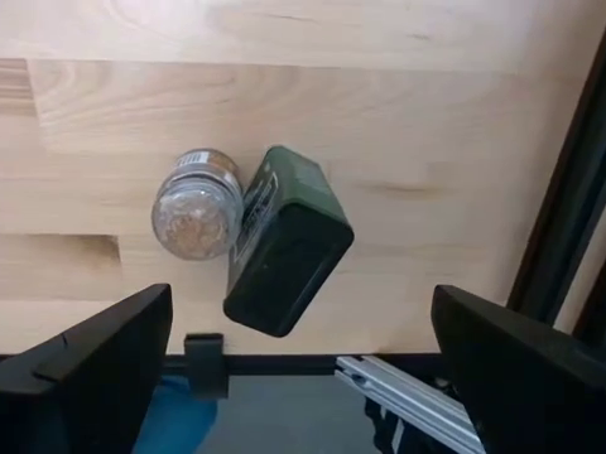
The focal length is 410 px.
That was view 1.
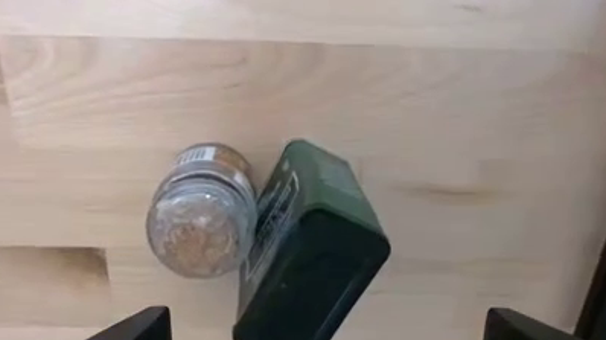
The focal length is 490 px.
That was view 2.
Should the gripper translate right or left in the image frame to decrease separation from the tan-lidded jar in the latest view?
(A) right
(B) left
B
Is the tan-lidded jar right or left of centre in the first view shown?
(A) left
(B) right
A
